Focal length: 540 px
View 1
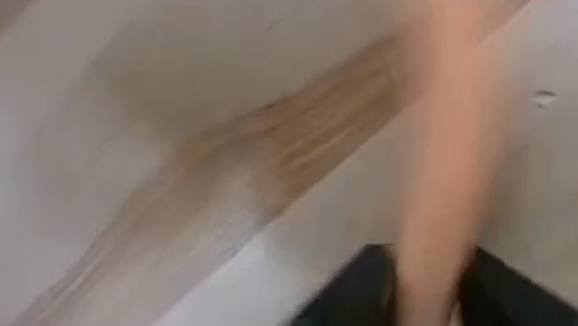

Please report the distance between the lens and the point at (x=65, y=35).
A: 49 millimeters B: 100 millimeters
B
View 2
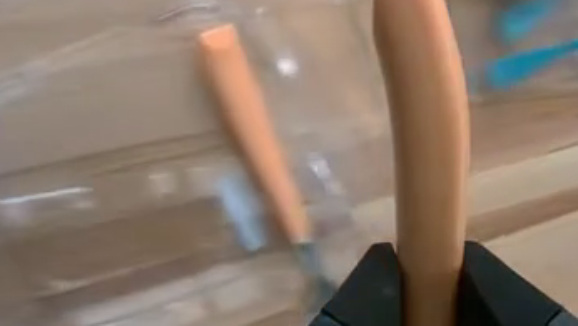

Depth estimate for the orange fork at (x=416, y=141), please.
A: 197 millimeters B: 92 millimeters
B
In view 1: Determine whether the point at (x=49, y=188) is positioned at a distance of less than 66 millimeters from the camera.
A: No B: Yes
A
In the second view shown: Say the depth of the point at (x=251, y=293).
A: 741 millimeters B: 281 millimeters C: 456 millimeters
B
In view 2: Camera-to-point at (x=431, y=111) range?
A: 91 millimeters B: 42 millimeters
A
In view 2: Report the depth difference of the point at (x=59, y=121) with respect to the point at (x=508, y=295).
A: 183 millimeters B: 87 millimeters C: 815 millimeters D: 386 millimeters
A
